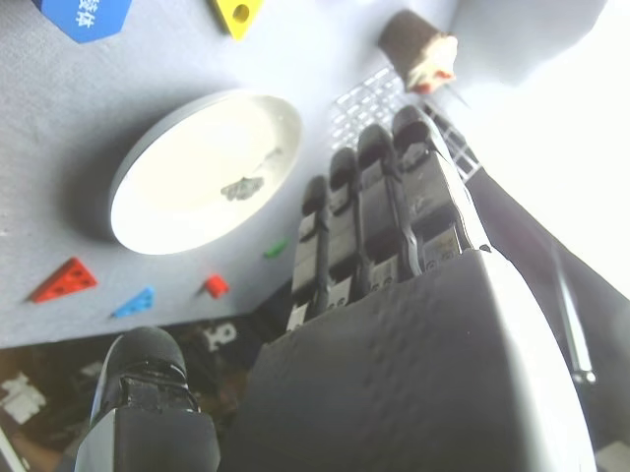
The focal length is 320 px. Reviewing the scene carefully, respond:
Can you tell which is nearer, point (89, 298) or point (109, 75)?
point (109, 75)

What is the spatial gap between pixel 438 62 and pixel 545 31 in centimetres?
13.3

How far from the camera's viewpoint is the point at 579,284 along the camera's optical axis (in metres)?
0.680

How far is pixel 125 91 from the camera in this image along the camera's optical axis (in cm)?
19.4

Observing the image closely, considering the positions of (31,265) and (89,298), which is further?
(89,298)

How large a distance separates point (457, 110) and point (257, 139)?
36.3 centimetres

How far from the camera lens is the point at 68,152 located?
19.8 cm

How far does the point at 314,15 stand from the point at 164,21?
121mm

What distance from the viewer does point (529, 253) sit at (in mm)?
702

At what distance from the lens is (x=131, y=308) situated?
412mm

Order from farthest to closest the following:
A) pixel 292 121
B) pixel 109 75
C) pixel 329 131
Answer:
pixel 329 131, pixel 292 121, pixel 109 75

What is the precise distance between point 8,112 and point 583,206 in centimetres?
60.9

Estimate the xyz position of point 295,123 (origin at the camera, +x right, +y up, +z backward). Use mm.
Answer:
(-38, 119, -303)

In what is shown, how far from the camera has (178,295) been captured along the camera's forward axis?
19.72 inches

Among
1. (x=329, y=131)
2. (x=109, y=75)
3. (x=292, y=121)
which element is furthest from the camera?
(x=329, y=131)

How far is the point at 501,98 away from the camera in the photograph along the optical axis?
45.0cm

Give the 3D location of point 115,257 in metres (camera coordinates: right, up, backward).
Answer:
(-0.217, -0.006, -0.316)

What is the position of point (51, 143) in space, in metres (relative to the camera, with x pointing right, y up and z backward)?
(-0.167, 0.063, -0.186)

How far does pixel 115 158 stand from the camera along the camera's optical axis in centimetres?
22.7

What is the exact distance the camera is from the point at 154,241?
1.008ft

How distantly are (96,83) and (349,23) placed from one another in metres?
0.211

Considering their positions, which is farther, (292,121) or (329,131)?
(329,131)

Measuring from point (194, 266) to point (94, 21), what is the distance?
1.212 ft
